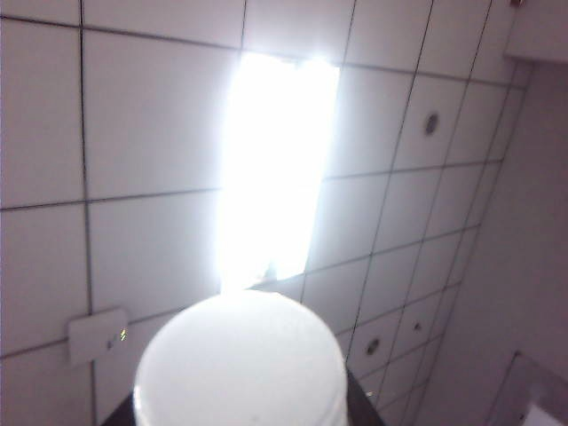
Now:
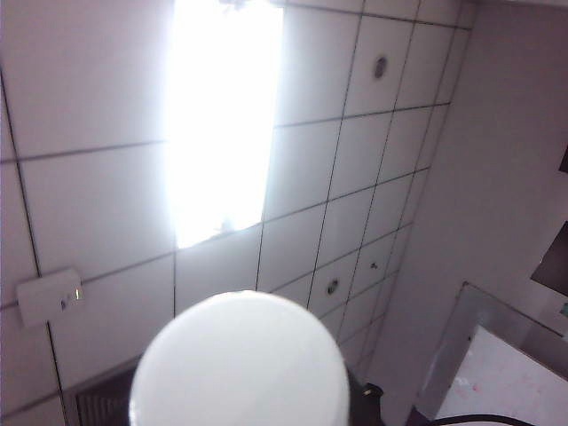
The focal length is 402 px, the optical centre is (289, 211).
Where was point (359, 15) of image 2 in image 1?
[413, 74]
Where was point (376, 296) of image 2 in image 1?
[420, 359]
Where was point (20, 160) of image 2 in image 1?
[89, 201]
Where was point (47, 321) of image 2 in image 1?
[92, 360]
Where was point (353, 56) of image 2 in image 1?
[404, 114]
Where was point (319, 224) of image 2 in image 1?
[362, 277]
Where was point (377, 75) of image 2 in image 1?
[428, 132]
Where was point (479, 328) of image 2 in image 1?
[533, 406]
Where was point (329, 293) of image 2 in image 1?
[369, 353]
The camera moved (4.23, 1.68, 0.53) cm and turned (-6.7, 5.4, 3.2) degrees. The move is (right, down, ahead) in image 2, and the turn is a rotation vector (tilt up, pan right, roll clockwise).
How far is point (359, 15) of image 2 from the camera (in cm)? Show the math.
Match in image 1: (413, 74)
Lens distortion: small
Corrected for the turn = (413, 74) rotated by (6.7, -5.4, -3.2) degrees = (368, 17)
Shift in x = 368 - 359 = 9 px, too small to triangulate
Depth by eye ≈ 222.9 cm
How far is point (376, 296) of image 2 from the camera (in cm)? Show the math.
Match in image 1: (420, 359)
Lens distortion: small
Corrected for the turn = (420, 359) rotated by (6.7, -5.4, -3.2) degrees = (382, 299)
Shift in x = 382 - 376 = 6 px, too small to triangulate
Depth by eye ≈ 400.1 cm
